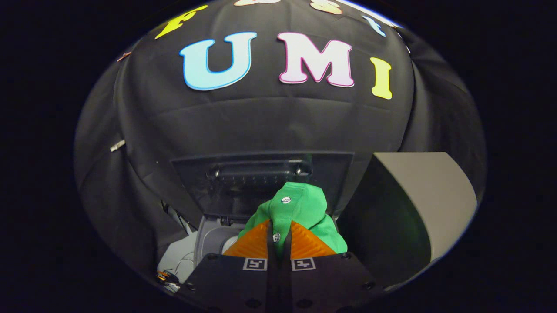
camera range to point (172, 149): 0.560 meters.
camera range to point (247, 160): 0.265 meters.
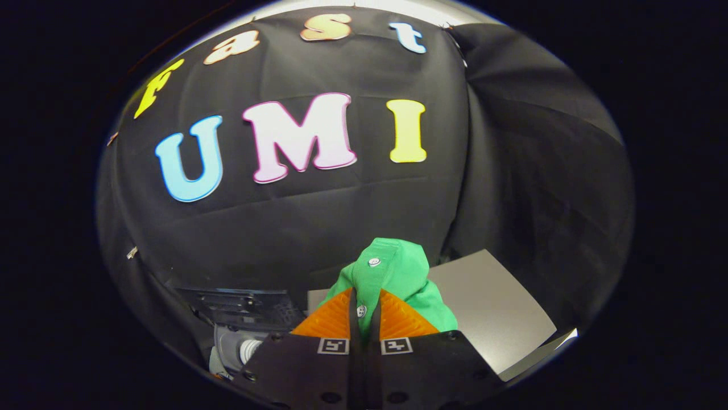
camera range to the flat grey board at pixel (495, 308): 0.209 meters.
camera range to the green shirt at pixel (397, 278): 0.149 meters.
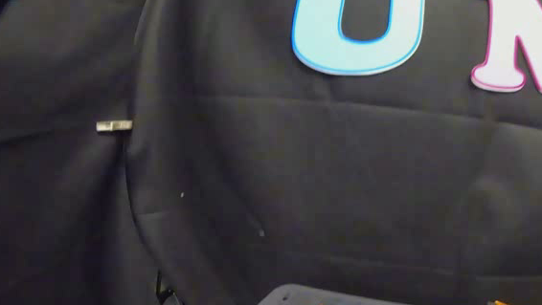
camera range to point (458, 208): 0.429 meters.
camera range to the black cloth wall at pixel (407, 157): 0.462 meters.
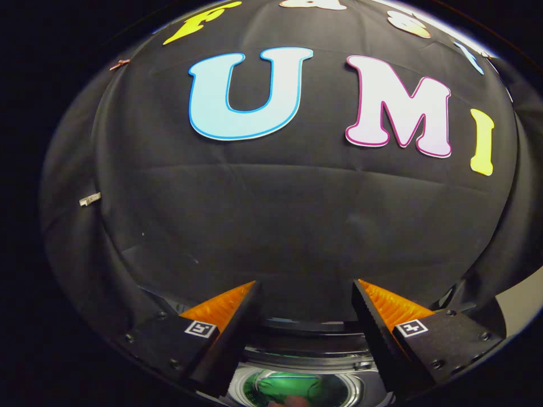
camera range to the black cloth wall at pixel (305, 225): 0.498 meters.
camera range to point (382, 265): 0.509 meters.
